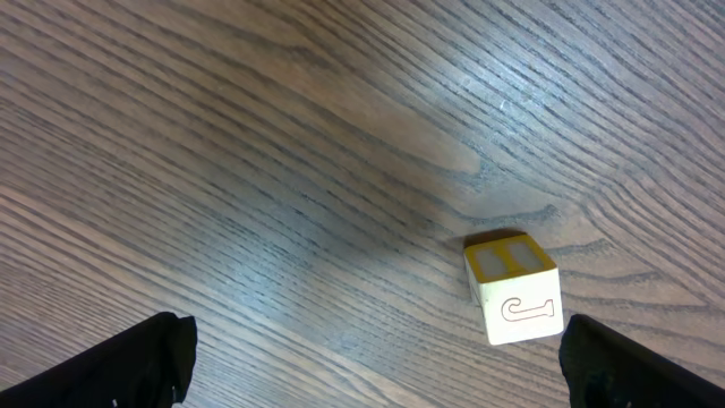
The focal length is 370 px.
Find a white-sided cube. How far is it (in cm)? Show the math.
Pixel: (512, 270)
Endpoints: (506, 238), (525, 339)
Span in pixels = sqrt((525 - 506)^2 + (339 - 238)^2) = 103 px
Physical span: about 4.2 cm
Depth = focal length * physical span / span in pixels = 370 * 4.2 / 103 = 15.1 cm
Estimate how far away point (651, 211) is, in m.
0.157
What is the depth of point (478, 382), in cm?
19.5
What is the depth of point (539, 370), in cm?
19.0
